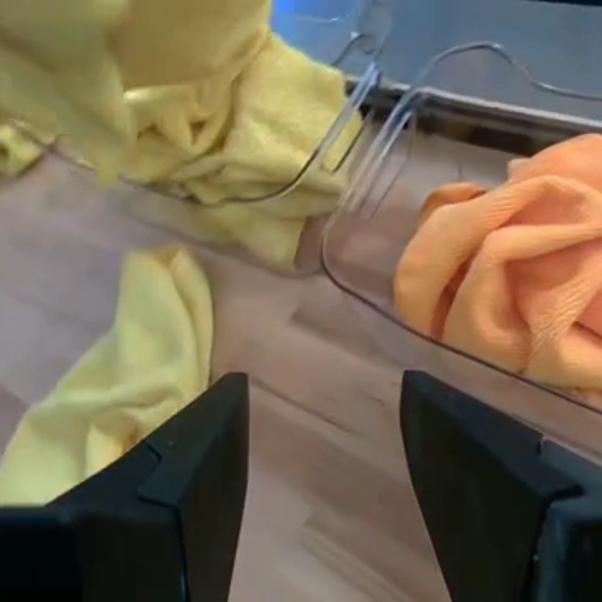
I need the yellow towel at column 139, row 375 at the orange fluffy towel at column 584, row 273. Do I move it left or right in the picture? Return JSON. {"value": "right"}
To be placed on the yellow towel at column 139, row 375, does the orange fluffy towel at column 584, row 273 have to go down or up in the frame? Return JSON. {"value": "down"}
